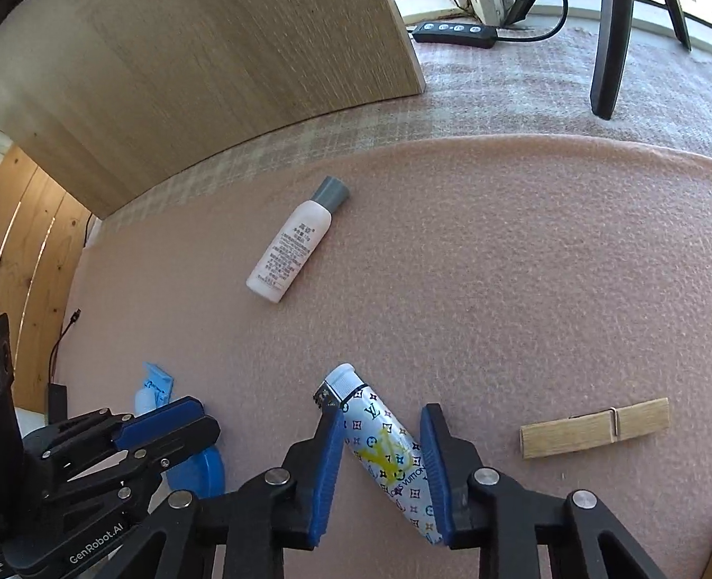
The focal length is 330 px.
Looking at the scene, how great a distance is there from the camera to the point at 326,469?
0.249 ft

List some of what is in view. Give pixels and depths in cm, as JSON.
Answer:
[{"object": "lighter", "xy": [388, 451], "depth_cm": 10.7}, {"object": "mat", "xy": [538, 292], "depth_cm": 11.4}, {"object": "bottle", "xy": [295, 244], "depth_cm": 15.8}, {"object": "wooden clothespin", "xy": [594, 428], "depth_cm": 7.9}, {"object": "lid", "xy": [205, 467], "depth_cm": 14.5}]

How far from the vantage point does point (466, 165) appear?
0.148 m

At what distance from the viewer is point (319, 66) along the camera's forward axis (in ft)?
0.587

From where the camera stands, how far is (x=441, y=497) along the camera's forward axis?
0.207 feet

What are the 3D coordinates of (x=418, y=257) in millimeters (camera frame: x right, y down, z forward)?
(27, -14, 142)

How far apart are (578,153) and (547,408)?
4.75 inches

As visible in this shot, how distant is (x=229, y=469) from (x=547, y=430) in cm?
15.9

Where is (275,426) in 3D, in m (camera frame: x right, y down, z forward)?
(-0.040, 0.066, 0.146)

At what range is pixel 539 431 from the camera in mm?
88

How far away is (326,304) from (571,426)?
117mm

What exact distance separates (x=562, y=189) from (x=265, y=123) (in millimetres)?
215

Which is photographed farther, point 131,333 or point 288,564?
point 131,333

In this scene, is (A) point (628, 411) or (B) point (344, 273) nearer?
(A) point (628, 411)

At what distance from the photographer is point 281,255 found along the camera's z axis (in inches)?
6.19

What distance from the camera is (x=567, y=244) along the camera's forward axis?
114 millimetres

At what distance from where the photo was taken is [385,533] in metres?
0.107

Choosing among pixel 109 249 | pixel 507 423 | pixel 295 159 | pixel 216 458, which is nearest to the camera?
pixel 507 423
